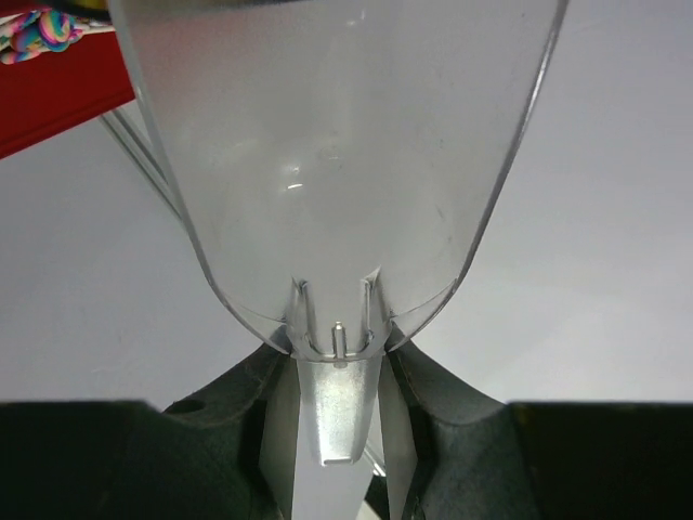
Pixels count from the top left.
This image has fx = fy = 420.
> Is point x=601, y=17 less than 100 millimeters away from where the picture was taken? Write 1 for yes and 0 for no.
0
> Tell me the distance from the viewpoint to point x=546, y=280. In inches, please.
20.7 inches
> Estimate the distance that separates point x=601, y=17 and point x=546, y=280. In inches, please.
11.4 inches
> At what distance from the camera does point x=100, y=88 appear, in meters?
0.306 meters
